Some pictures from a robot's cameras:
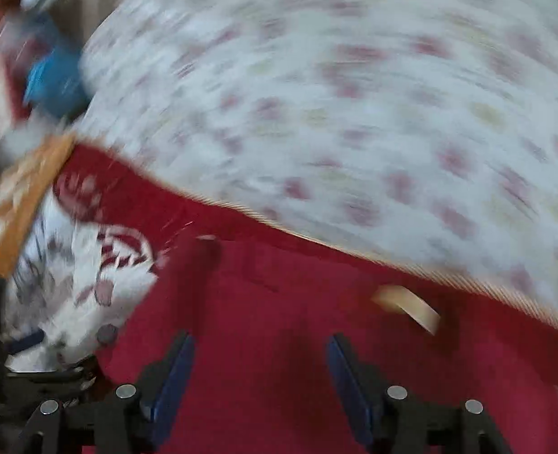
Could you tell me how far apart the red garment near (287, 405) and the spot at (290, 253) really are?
~5.7 inches
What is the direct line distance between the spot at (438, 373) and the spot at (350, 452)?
~3.5 inches
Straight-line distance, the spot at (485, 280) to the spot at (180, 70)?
~18.9 inches
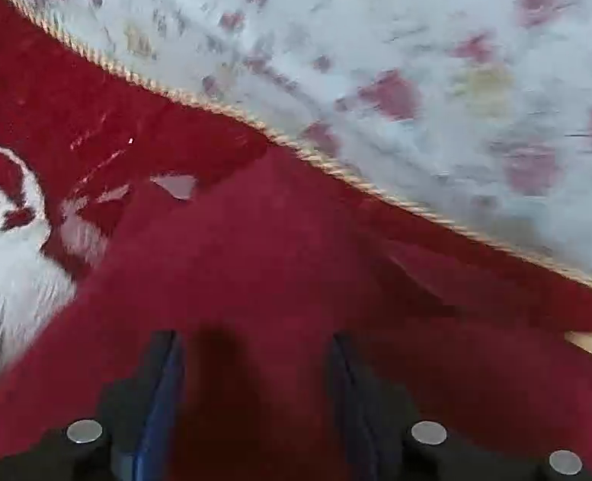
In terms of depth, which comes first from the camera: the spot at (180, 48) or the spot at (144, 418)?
The spot at (144, 418)
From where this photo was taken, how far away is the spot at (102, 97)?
~11.0 inches
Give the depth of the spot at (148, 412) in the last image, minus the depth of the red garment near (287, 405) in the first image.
-3.1 inches
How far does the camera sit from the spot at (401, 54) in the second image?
~8.3 inches
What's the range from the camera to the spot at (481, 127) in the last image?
~8.2 inches
